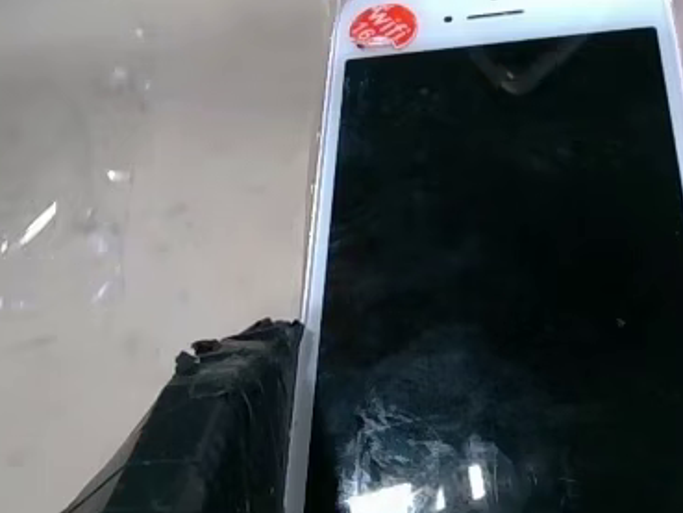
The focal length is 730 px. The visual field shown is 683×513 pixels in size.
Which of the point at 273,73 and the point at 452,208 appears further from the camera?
the point at 273,73

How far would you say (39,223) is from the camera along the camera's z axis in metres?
0.139

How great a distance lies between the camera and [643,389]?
8.7 cm

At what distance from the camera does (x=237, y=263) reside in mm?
126

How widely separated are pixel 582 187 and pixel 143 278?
0.074 metres

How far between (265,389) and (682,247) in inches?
2.28

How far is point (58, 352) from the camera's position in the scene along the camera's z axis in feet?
0.413

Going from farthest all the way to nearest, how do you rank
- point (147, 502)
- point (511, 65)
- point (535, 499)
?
point (511, 65) → point (535, 499) → point (147, 502)

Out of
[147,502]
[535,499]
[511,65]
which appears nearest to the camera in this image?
[147,502]

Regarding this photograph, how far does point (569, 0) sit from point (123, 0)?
0.304ft

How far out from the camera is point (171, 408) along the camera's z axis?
0.076 m

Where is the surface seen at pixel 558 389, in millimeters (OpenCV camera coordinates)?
(28, 17, 90)

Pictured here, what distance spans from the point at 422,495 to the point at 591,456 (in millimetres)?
21

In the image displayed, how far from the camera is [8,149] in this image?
149 mm

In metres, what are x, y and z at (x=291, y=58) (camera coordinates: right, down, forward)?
(-0.009, -0.038, 0.145)

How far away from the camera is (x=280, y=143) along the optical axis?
0.448ft

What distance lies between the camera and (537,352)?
93 mm

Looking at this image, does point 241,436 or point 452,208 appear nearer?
point 241,436

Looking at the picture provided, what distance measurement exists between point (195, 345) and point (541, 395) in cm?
4.5

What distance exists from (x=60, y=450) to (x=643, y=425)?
0.087m

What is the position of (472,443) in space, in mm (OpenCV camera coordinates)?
(16, 23, 89)

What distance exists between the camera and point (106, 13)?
159 mm

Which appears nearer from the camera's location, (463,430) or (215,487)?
(215,487)
